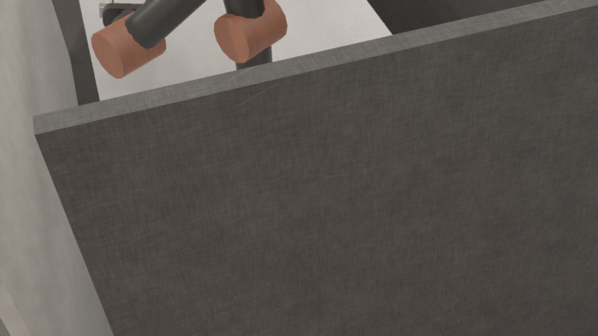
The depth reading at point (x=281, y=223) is 0.613 m.
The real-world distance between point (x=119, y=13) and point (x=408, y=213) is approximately 0.855 m.
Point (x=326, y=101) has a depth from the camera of 0.536 m.
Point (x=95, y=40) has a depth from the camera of 1.201 m.
